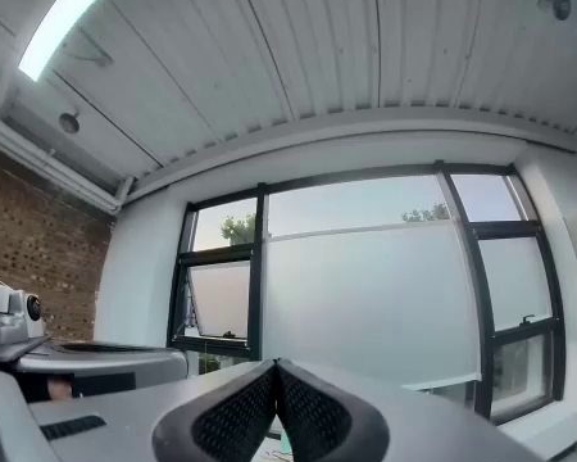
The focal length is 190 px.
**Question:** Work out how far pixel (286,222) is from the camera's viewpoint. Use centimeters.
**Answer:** 170.9 cm

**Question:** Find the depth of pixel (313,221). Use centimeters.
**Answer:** 165.6 cm

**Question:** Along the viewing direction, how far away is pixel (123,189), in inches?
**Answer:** 73.6 in

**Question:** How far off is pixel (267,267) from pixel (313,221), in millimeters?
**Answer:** 550 mm

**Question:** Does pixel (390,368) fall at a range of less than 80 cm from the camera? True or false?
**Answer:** false

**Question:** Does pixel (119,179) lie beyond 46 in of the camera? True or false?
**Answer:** true

